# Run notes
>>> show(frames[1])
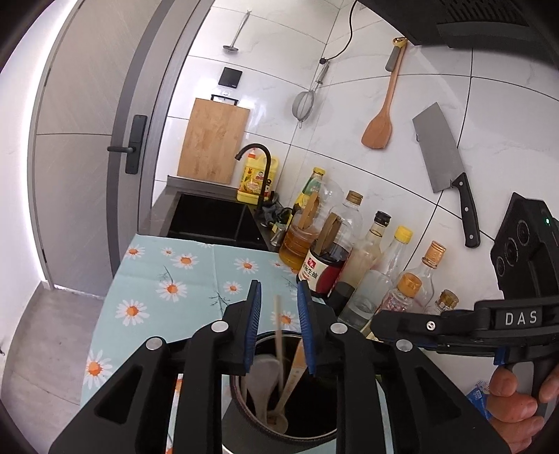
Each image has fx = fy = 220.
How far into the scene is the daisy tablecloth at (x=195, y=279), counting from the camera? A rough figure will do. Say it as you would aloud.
four hundred twenty-five millimetres
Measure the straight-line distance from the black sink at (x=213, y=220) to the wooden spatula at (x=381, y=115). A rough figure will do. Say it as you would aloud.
seven hundred ninety-one millimetres
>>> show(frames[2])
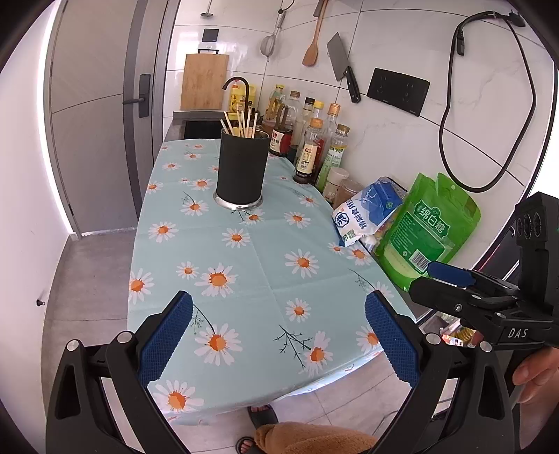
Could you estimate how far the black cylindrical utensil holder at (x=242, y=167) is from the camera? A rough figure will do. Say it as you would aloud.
four hundred nineteen millimetres
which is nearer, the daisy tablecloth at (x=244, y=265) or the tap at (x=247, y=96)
the daisy tablecloth
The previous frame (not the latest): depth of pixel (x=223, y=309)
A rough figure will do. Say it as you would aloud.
three hundred eighty millimetres
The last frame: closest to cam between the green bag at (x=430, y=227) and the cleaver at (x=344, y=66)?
the green bag
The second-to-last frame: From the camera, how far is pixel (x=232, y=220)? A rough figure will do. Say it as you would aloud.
nine hundred eighty-three millimetres
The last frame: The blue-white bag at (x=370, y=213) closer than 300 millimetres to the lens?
no
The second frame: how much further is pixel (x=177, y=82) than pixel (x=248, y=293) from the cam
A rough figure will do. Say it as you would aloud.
six hundred two millimetres
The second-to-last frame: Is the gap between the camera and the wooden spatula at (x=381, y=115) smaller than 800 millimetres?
yes
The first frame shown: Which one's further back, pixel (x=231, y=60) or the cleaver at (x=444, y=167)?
pixel (x=231, y=60)
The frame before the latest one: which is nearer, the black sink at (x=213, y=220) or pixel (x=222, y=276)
pixel (x=222, y=276)
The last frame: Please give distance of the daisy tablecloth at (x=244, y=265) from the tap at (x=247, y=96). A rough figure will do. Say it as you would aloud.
one thousand forty-eight millimetres
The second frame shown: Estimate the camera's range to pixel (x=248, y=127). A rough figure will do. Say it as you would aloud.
four hundred forty-six millimetres
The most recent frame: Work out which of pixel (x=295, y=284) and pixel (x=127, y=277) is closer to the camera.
pixel (x=295, y=284)
